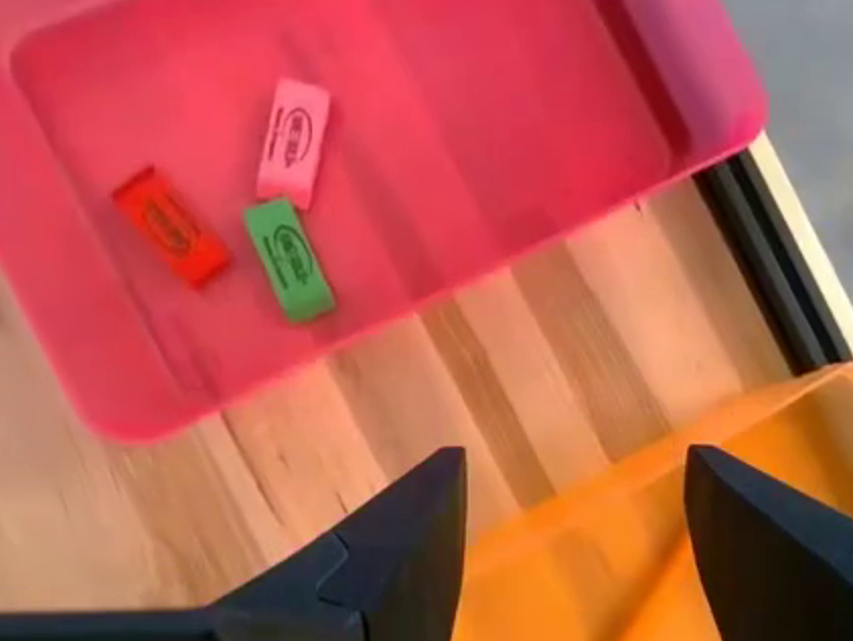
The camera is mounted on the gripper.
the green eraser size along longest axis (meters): 0.049
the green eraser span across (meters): 0.020
